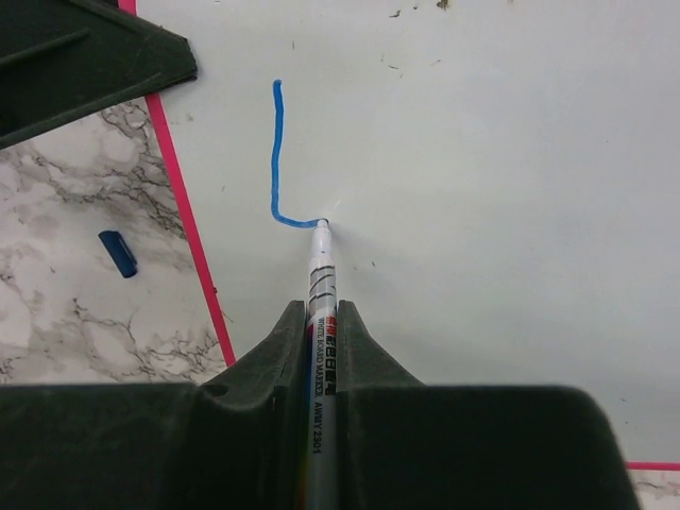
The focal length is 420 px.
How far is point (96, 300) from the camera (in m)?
0.333
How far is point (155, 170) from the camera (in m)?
0.338
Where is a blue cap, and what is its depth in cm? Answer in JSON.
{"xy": [118, 254], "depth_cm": 32.7}
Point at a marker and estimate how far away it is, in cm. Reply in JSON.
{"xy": [320, 271], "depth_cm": 15.2}
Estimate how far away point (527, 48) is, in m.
0.167
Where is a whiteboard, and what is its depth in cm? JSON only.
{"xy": [478, 213], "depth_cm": 20.0}
